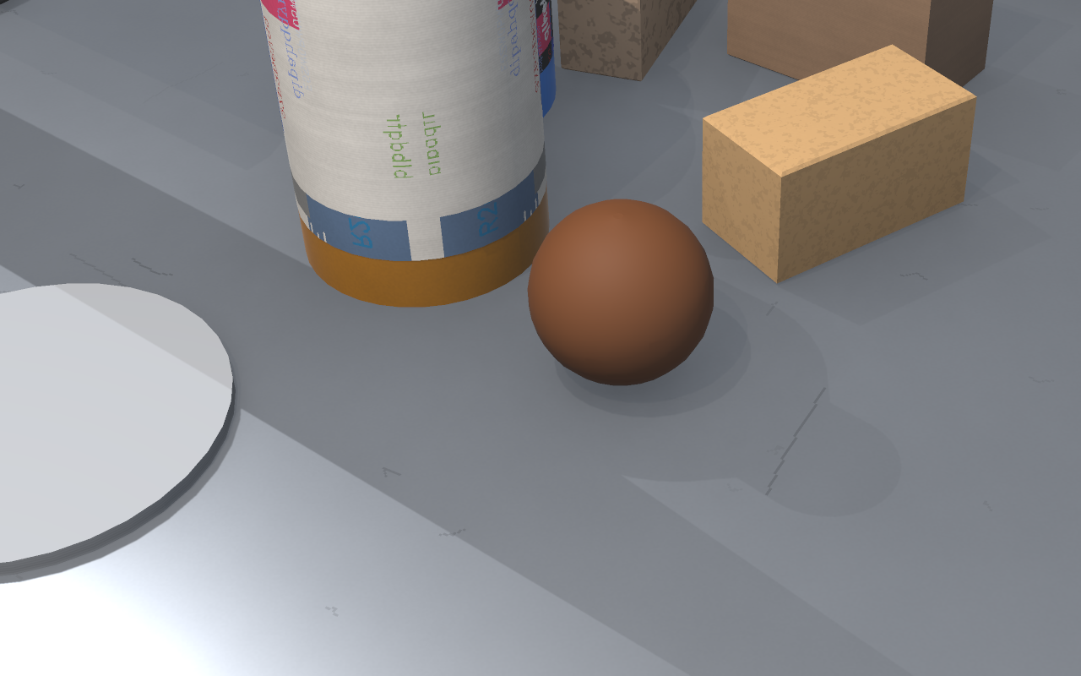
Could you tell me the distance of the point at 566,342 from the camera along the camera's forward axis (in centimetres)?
38.2

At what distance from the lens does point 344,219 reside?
419mm

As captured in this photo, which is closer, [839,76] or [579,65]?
[839,76]

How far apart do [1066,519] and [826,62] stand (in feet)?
0.596

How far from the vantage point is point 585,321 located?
0.377 m

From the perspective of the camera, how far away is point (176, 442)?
39.1cm

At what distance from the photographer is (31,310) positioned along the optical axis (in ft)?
1.420

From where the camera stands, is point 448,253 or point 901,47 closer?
point 448,253

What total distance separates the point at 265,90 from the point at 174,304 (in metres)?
0.112

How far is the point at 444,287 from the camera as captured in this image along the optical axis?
0.428 metres

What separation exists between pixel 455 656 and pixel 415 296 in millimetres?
117

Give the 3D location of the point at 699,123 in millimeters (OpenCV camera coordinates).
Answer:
(47, -63, 491)

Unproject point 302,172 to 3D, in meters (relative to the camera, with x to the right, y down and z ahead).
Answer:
(-0.060, -0.042, 0.421)

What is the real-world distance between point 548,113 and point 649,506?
0.167m

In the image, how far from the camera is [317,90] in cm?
39.7

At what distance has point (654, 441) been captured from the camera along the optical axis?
0.387 metres

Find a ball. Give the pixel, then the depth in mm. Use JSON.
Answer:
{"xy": [621, 291], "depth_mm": 374}

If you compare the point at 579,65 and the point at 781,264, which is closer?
the point at 781,264
